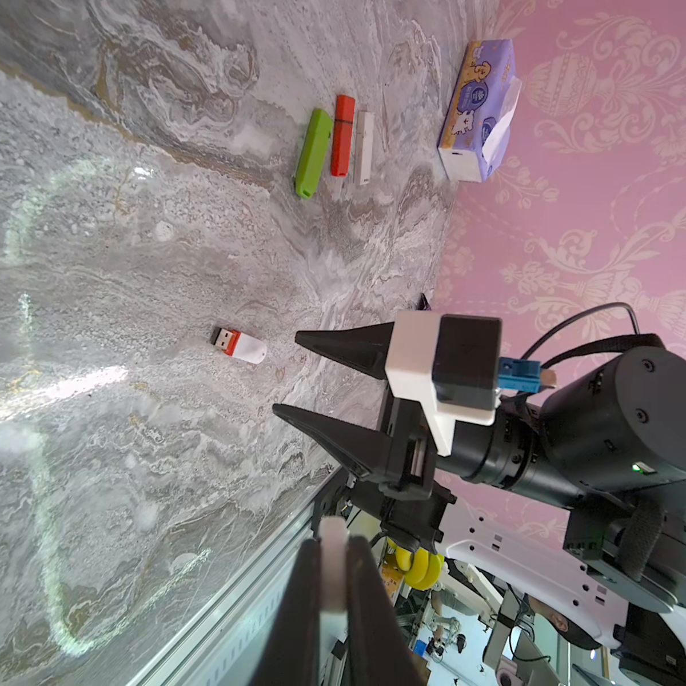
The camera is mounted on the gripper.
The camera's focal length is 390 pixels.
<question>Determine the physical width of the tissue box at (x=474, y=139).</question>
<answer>Close to 8.0 cm.</answer>
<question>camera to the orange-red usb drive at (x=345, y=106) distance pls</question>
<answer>It's 30.0 cm away.</answer>
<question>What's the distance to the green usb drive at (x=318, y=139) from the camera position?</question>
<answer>It's roughly 28.2 cm from the lens.</answer>
